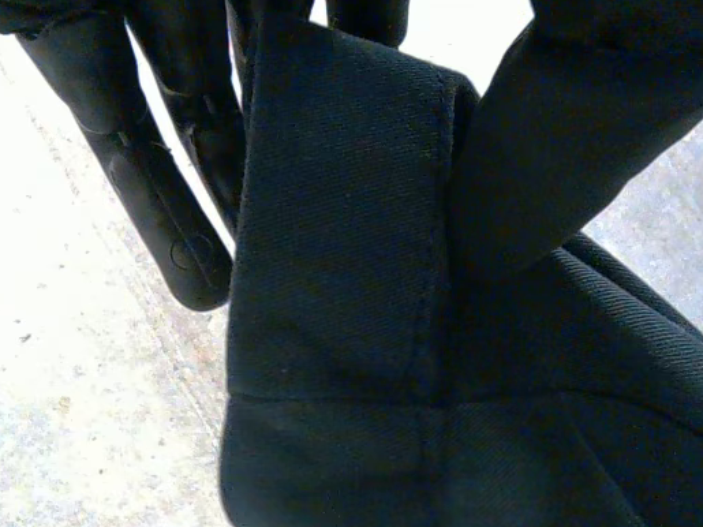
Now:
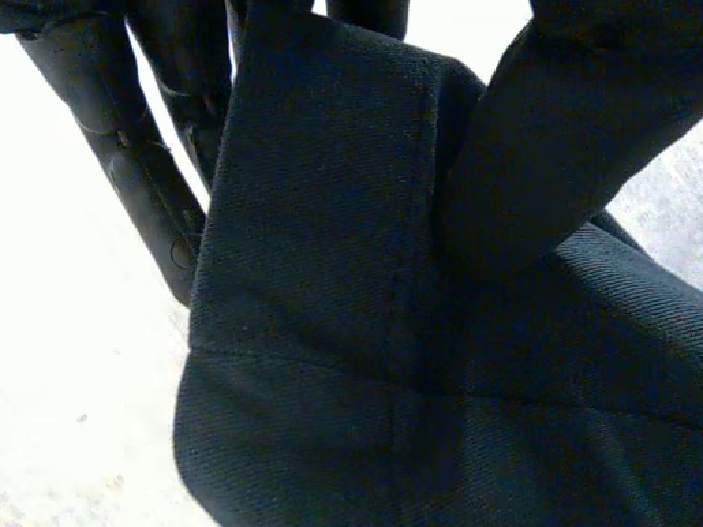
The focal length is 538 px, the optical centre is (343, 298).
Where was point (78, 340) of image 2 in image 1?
[23, 257]
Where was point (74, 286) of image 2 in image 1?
[20, 199]
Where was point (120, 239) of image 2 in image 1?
[72, 154]
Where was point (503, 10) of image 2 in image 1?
out of view
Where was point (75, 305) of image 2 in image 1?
[21, 219]
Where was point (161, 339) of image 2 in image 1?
[114, 261]
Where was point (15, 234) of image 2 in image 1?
out of view
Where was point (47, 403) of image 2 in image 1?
out of view
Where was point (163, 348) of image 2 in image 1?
[115, 270]
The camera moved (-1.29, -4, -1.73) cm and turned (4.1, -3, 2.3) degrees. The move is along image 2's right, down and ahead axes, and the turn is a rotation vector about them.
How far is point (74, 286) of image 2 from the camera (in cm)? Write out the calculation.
Match in image 1: (20, 199)
Lens distortion: small
Corrected for the turn = (20, 199) rotated by (-4.1, 3, -2.3) degrees = (57, 253)
Parallax in y = 253 - 286 = -33 px
Pixels from centre = 253 - 298 = -45 px
Depth = (focal length * move down - pixels from centre * move ahead) / parallax = (538 * (-4) - (-45) * (-1.73)) / (-33) = (-2152 - 77.85) / (-33) = -2229.85 / (-33) = 67.6 cm
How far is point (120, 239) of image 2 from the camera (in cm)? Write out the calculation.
Match in image 1: (72, 154)
Lens distortion: small
Corrected for the turn = (72, 154) rotated by (-4.1, 3, -2.3) degrees = (106, 207)
Parallax in y = 207 - 239 = -32 px
Pixels from centre = 207 - 298 = -91 px
Depth = (focal length * move down - pixels from centre * move ahead) / parallax = (538 * (-4) - (-91) * (-1.73)) / (-32) = (-2152 - 157.43) / (-32) = -2309.43 / (-32) = 72.2 cm
